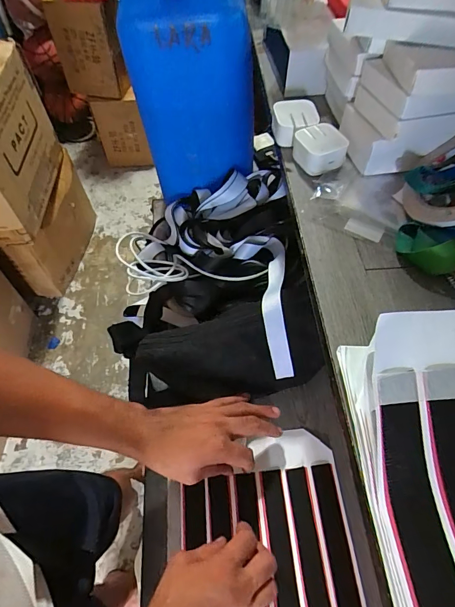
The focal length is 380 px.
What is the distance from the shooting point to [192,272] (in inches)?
22.87

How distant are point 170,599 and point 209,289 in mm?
362

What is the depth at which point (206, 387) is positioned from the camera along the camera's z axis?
540 millimetres

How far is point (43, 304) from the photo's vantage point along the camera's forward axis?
164.4 cm

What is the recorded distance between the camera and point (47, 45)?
1930 millimetres

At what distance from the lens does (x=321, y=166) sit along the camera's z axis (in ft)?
1.259

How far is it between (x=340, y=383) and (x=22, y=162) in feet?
4.486

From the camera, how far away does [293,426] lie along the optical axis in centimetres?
54.0

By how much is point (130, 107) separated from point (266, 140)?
4.397 feet

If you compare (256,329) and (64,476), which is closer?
(256,329)

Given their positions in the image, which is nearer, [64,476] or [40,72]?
[64,476]

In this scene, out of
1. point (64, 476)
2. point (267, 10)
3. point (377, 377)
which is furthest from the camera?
point (64, 476)

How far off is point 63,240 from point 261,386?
4.480ft

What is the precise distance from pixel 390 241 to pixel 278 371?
236mm

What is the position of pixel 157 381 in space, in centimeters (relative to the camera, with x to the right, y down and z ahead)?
(-11.0, 12.2, 58.9)

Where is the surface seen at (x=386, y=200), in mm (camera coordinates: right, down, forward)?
(167, -108, 396)

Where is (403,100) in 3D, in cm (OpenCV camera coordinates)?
(14.8, -17.1, 31.6)

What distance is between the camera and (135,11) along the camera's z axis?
0.458 meters

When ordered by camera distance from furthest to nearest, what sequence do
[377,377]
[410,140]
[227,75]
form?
[227,75]
[410,140]
[377,377]

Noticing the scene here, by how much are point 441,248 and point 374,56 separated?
0.199 meters

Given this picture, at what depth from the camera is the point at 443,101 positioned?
31.8 cm

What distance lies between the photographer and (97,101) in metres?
1.875

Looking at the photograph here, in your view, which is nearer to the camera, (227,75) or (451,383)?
(451,383)
